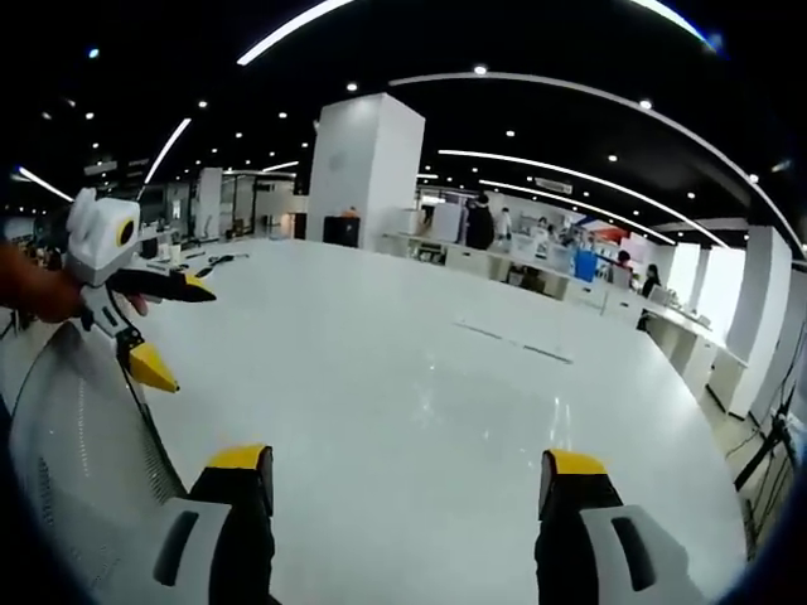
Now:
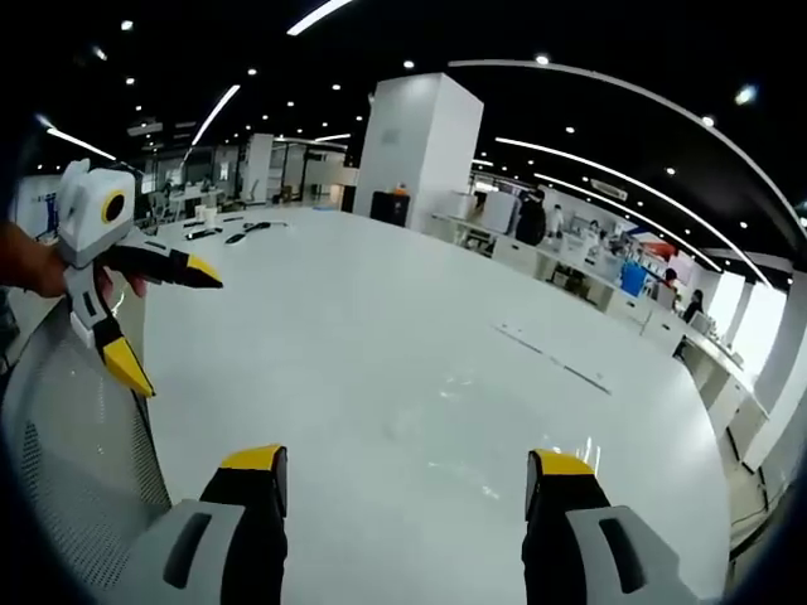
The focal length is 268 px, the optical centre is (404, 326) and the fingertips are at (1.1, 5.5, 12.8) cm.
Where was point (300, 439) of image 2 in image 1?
[290, 444]
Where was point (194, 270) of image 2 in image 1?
[193, 287]
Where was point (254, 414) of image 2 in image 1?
[248, 420]
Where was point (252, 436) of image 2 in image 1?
[243, 440]
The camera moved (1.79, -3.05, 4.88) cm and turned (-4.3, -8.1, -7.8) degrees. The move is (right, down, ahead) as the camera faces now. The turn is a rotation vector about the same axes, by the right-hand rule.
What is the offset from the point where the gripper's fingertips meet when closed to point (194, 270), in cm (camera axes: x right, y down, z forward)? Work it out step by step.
Same point in image 1: (193, 287)
Lens distortion: noticeable, but triangulation still works here
With the camera's turn undone = (193, 287) rotated by (4.3, 8.1, 7.8) degrees = (253, 247)
Disparity in x = 253 - 194 = 59 px
Pixels from centre = 253 - 404 = -151 px
Depth = (focal length × move right - pixels from centre × move ahead) / disparity = (268 × 1.79 - (-151) × 4.88) / 59 = (479.72 - (-736.88)) / 59 = 1216.6 / 59 = 20.6 cm
Right of the camera ≈ -21.3 cm
Down from the camera ≈ -5.8 cm
Offset = (right, down, depth) - fingertips = (-21.3, -5.8, 20.6) - (1.1, 5.5, 12.8) = (-22.4, -11.3, 7.8) cm
Between the fingers? no
